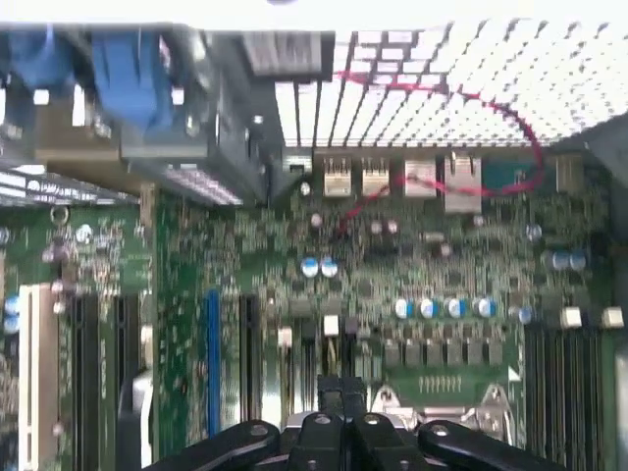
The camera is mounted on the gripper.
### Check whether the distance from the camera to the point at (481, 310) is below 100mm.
No

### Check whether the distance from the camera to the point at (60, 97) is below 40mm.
No

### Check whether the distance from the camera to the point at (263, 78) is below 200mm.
Yes

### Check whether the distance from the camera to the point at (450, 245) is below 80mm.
No

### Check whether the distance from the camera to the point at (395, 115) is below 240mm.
Yes

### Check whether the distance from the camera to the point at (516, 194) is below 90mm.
No

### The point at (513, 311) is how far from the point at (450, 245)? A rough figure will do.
About 46mm

